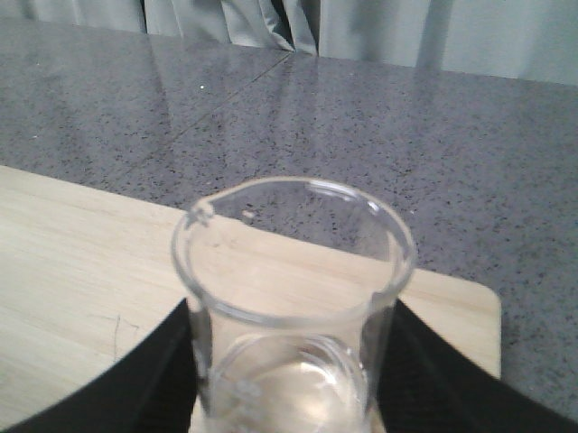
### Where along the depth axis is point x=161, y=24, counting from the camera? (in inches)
Depth: 21.6 in.

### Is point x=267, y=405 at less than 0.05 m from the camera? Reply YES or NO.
NO

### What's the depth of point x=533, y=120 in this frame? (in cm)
Close to 35.3 cm.

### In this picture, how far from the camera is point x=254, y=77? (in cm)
Around 43.2 cm.

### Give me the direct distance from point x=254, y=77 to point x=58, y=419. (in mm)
Around 400 mm.

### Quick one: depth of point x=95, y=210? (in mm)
216 mm from the camera.

